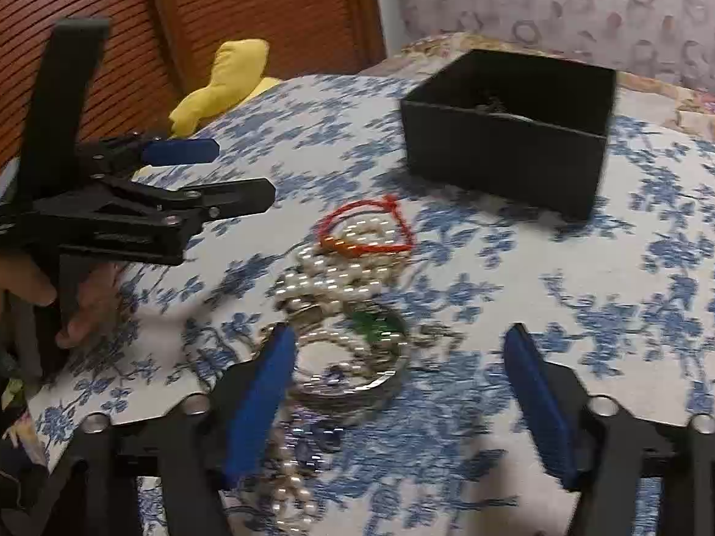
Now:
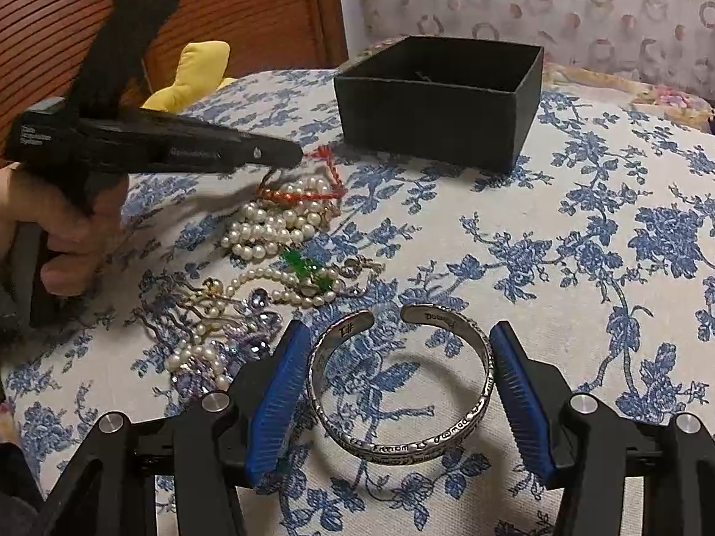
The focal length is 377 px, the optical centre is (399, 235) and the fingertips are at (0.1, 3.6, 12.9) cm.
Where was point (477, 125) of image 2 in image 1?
[562, 168]
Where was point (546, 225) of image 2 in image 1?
[630, 286]
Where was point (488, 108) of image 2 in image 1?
[576, 151]
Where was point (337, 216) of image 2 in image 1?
[407, 268]
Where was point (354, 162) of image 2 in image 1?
[419, 197]
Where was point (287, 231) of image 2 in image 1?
[351, 287]
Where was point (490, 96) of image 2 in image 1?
[578, 138]
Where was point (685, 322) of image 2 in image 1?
out of view
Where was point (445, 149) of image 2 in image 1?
[522, 190]
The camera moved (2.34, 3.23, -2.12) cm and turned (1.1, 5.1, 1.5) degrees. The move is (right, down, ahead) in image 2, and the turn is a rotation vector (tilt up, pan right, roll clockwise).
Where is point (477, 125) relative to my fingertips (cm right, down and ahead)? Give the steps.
Same point in image 1: (562, 168)
Lens distortion: small
Without the rotation = (562, 168) rotated by (-1.1, -5.1, -1.5) degrees = (521, 174)
Parallax in y = 174 - 125 = 49 px
Pixels from centre = 174 - 235 = -61 px
Depth = (focal length * move down - pixels from centre * move ahead) / parallax = (377 * 3.23 - (-61) * (-2.12)) / 49 = (1217.71 - 129.32) / 49 = 1088.39 / 49 = 22.2 cm
Right of the camera ≈ 4.8 cm
Down from the camera ≈ -6.8 cm
From the fingertips = (right, down, depth) - fingertips = (4.8, -6.8, 22.2) - (0.1, 3.6, 12.9) = (4.7, -10.4, 9.3) cm
Would closing now pinch that exact spot? no
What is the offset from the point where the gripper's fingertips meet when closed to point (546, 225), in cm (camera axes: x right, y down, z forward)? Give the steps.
Same point in image 1: (630, 286)
Lens distortion: too large to triangulate
Depth ≈ 19.9 cm
Right of the camera ≈ 8.2 cm
Down from the camera ≈ -0.6 cm
From the fingertips = (right, down, depth) - fingertips = (8.2, -0.6, 19.9) - (0.1, 3.6, 12.9) = (8.1, -4.2, 7.0) cm
Would closing now pinch that exact spot? no
